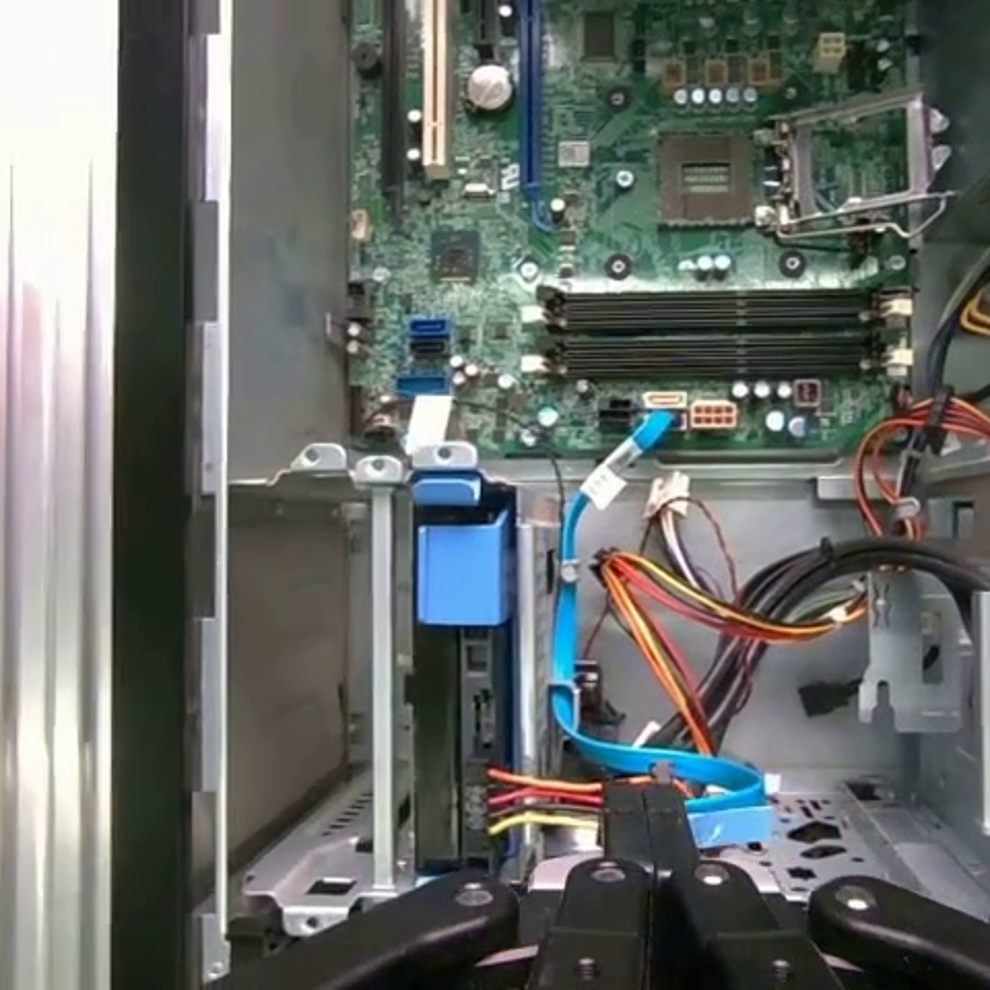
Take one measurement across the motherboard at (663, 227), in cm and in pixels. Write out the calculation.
Real size: about 24.1 cm
Endpoints: (351, 227), (916, 227)
Apparent size = 916 - 351 = 565 px
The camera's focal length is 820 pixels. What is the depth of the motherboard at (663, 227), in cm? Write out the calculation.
Depth = focal length * real size / apparent size = 820 * 24.1 / 565 = 35.0 cm
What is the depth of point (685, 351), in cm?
34.6
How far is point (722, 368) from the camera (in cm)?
34.5
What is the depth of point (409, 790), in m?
0.224
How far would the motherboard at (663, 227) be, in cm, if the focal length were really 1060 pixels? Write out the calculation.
Depth = focal length * real size / apparent size = 1060 * 24.1 / 565 = 45.2 cm
